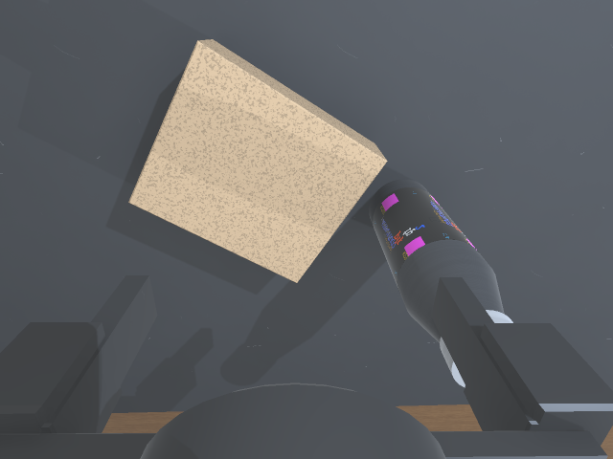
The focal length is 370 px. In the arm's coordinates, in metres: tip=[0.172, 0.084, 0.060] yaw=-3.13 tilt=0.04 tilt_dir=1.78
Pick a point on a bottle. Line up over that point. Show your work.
Bottle: at (429, 255)
Going straight down, the gripper lands at: (295, 187)
Gap right in the picture: about 0.062 m
Gap up in the picture: about -0.012 m
Picture right, in the arm's axes = (cos(yaw), sin(yaw)) = (cos(-3.13), sin(-3.13)) = (-1.000, -0.012)
Picture up, in the arm's axes = (-sin(yaw), cos(yaw)) = (0.012, -1.000)
Move = gap right * picture right + gap up * picture up = 0.062 * (-1.000, -0.012) + (-0.012) * (0.012, -1.000) = (-0.062, 0.011) m
Goal = tip + move = (0.172, 0.084) + (-0.062, 0.011) = (0.110, 0.095) m
Length of the move = sqrt((-0.062)^2 + 0.011^2) = 0.063 m
Already lined up (within 0.02 m)? 0.063 >= 0.02, so no
